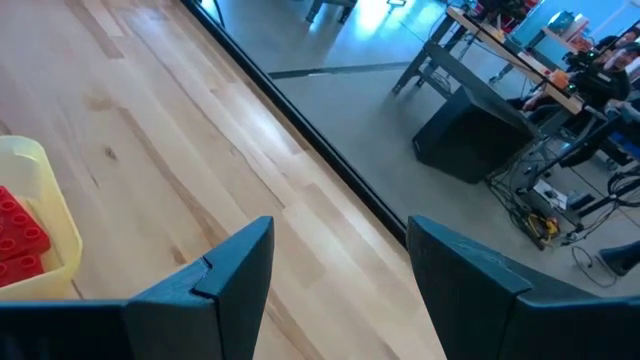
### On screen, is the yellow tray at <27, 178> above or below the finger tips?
Above

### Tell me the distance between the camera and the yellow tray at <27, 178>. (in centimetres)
Roughly 27.8 centimeters

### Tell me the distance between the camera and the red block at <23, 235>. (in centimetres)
Roughly 25.4 centimeters

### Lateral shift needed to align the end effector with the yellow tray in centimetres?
Left: 26.0 centimeters

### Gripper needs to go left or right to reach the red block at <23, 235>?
Left

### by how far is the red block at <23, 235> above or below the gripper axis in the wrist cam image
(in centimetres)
Down: 7.5 centimeters

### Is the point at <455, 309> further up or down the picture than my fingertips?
Down

